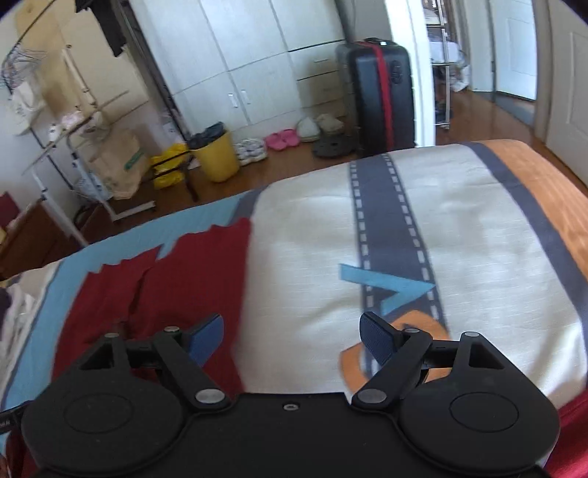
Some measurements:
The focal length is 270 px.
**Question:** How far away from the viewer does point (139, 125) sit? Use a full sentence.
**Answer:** By my estimate, point (139, 125) is 1447 millimetres from the camera.

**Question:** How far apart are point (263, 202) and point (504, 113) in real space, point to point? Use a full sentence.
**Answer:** The Euclidean distance from point (263, 202) to point (504, 113) measures 1993 millimetres.

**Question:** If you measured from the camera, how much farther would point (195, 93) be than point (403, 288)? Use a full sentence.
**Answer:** Relative to point (403, 288), point (195, 93) is further back by 1118 millimetres.

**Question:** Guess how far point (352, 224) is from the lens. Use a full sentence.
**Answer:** From where the picture was taken, point (352, 224) is about 278 millimetres away.

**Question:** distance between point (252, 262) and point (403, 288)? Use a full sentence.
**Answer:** The distance of point (252, 262) from point (403, 288) is about 153 millimetres.

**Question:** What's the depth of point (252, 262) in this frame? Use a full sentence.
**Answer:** The camera sees point (252, 262) at a depth of 285 millimetres.

